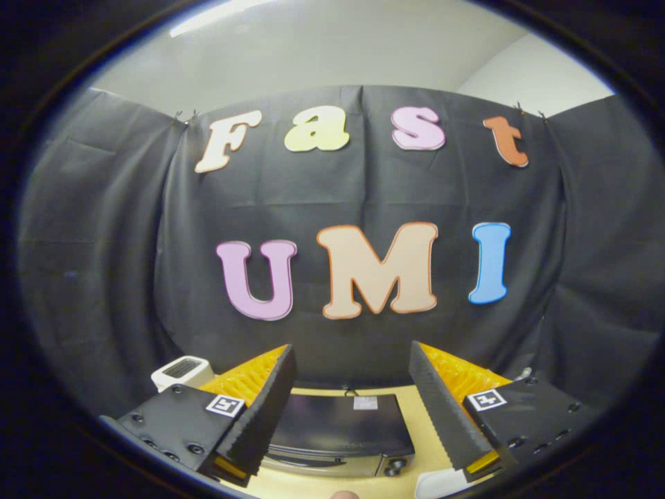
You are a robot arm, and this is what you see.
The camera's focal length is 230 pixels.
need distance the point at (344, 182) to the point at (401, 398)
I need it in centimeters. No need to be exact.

about 83 centimeters

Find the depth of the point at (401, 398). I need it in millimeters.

about 567 millimeters

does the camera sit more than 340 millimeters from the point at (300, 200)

yes

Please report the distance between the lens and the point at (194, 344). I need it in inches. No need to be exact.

about 29 inches

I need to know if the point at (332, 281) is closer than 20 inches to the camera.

no

